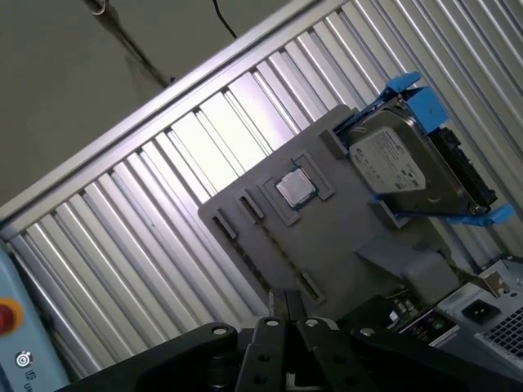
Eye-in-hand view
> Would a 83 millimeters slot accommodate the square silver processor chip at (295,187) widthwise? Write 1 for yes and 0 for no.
1
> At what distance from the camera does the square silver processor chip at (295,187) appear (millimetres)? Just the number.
347
